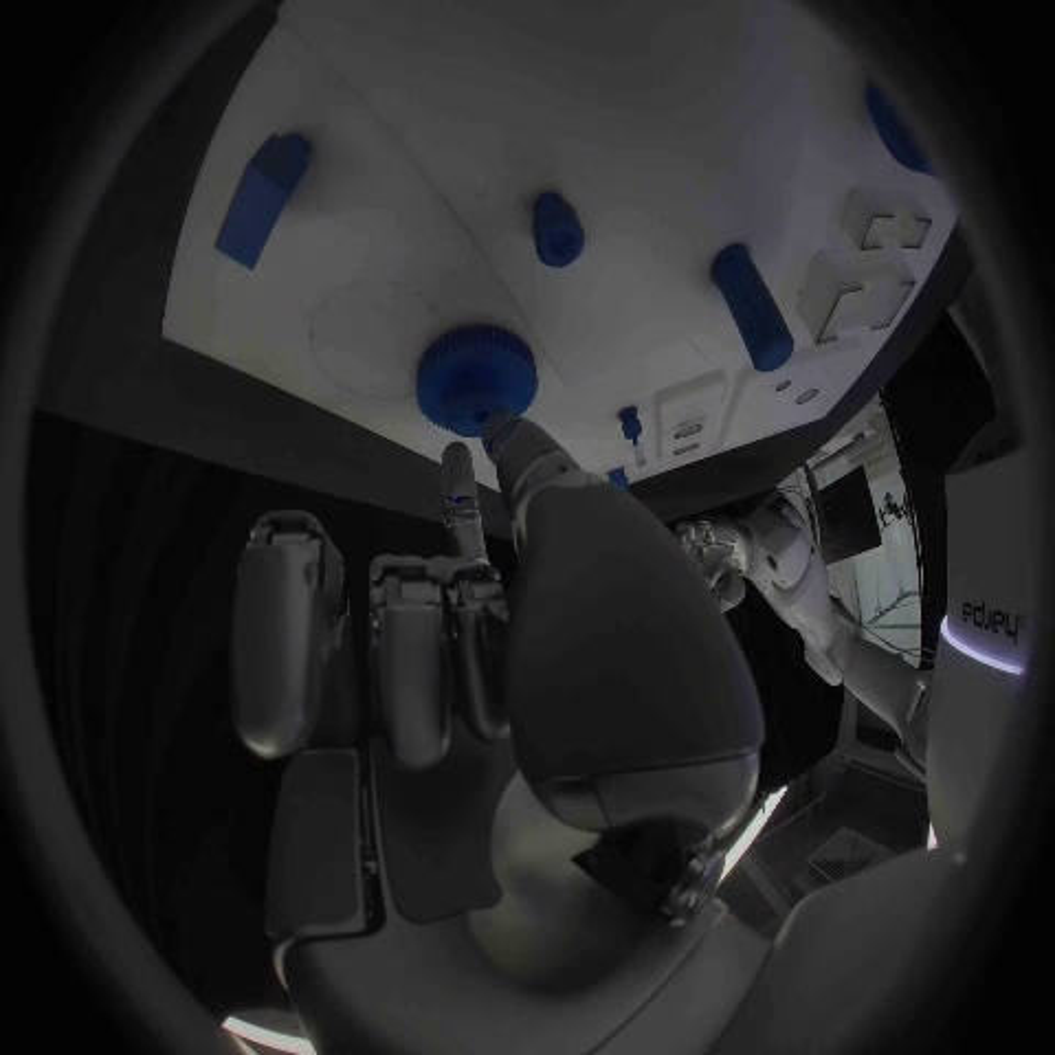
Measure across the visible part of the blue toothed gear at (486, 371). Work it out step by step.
Physical size: about 5.4 cm
Edge pixels: (420, 409), (527, 348)
Size in pixels = sqrt((527 - 420)^2 + (409 - 348)^2) = 123 px
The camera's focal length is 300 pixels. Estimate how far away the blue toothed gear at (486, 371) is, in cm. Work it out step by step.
Distance = focal length * physical size / size in pixels = 300 * 5.4 / 123 = 13.2 cm
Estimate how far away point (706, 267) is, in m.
0.082
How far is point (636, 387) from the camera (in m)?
0.176
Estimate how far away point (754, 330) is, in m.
0.072
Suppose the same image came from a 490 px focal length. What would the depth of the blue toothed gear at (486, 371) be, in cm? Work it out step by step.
Distance = focal length * physical size / size in pixels = 490 * 5.4 / 123 = 21.5 cm
